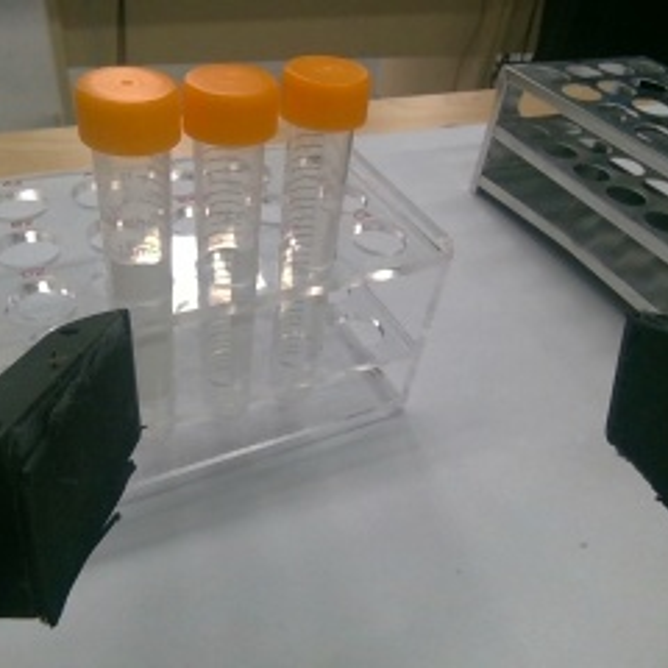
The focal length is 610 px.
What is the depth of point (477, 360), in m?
0.251
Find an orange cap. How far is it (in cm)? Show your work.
Pixel: (126, 96)
Opposite edges: (76, 111), (179, 111)
Span in the image = 179 - 76 = 103 px
Real span ≈ 2.0 cm
Distance from the camera = focal length × real span / span in the image = 610 × 2.0 / 103 = 11.8 cm
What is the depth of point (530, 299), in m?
0.286
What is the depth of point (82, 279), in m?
0.155
